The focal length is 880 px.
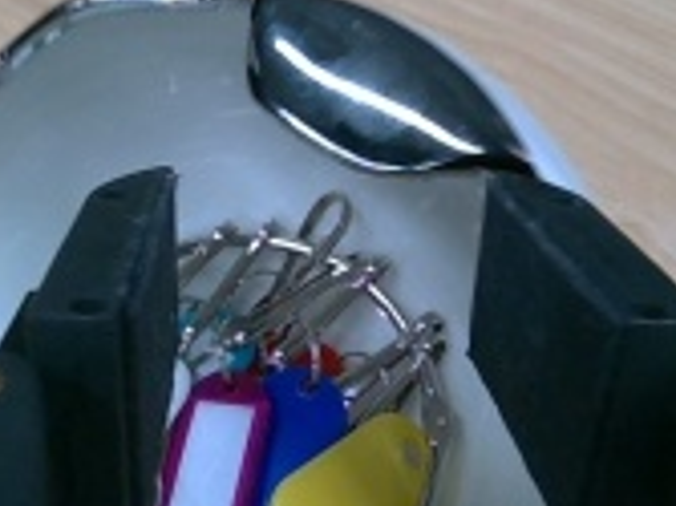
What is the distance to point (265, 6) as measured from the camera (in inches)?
5.14

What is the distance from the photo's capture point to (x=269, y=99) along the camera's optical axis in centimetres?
12.4

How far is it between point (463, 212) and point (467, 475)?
52 mm

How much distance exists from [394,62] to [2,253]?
9.9cm

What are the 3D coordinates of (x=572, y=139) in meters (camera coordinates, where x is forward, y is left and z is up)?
(0.277, -0.071, 0.035)

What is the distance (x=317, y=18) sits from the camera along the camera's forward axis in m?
0.130

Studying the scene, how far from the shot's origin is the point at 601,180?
26.9cm

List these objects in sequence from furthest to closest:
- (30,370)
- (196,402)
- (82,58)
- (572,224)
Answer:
(196,402)
(82,58)
(572,224)
(30,370)

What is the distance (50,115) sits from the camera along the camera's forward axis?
0.550 ft

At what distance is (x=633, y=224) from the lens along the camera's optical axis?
10.28 inches

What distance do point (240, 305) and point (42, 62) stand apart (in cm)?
6.9

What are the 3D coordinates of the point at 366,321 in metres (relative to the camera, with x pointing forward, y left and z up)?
(0.197, -0.006, -0.015)

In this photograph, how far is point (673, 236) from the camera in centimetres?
26.0

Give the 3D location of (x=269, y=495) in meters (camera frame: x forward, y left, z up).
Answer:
(0.175, 0.014, -0.048)

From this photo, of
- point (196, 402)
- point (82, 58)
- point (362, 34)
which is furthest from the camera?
point (196, 402)

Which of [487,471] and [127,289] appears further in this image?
[487,471]

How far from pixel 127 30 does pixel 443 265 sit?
0.275 ft

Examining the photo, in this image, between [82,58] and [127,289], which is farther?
[82,58]

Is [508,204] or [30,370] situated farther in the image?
[508,204]

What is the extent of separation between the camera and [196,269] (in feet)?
0.648

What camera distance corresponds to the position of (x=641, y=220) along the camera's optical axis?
0.859ft

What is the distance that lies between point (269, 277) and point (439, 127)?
8.7cm

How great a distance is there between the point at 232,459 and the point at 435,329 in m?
0.051
